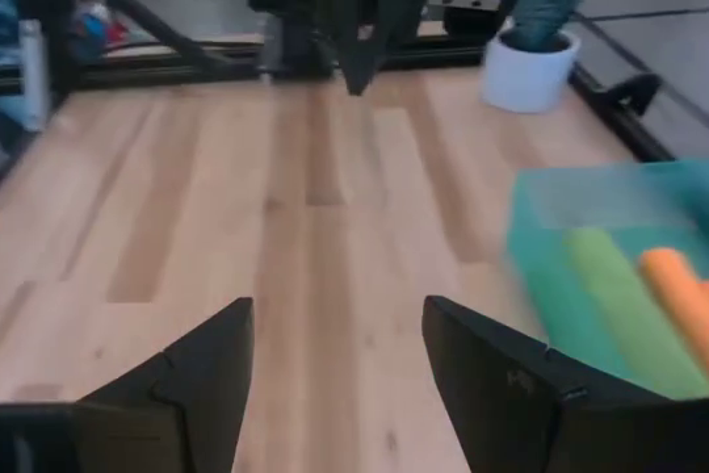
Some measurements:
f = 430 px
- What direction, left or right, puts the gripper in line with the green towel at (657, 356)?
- Right
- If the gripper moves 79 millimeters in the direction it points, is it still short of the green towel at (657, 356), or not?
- Yep
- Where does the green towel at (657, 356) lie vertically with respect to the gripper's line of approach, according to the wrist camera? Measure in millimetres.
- 92 millimeters down
